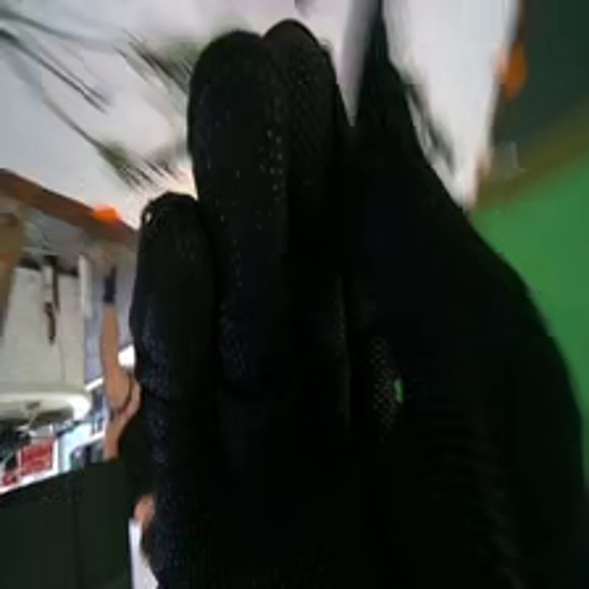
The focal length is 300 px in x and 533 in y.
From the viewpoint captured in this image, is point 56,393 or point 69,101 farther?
point 56,393

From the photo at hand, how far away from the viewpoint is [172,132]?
195 mm

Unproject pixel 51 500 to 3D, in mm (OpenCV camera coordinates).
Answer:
(-505, 241, 605)

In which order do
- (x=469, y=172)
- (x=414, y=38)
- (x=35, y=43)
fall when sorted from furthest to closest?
(x=469, y=172), (x=414, y=38), (x=35, y=43)

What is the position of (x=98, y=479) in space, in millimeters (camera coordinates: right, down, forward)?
(-458, 243, 679)

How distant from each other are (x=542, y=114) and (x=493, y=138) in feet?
0.162

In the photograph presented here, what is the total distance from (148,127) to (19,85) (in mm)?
60

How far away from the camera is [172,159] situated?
21.3cm

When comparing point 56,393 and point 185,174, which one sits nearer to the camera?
point 185,174

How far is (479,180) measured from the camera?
36.6cm

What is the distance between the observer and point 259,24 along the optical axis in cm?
15.7

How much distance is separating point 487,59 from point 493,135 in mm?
97

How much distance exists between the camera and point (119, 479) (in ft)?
2.347

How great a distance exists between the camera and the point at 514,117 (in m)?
0.286

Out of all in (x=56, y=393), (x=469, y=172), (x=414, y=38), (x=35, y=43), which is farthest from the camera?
(x=56, y=393)

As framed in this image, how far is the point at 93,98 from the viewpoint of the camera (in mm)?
164

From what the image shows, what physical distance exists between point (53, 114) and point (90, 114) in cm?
1.8

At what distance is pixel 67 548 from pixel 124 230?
0.576m

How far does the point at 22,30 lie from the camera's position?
0.133 metres

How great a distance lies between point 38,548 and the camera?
575mm

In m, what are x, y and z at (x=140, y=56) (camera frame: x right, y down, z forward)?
(-0.082, -0.069, 0.154)

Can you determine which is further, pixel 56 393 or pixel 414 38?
pixel 56 393

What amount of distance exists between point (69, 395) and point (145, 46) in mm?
650
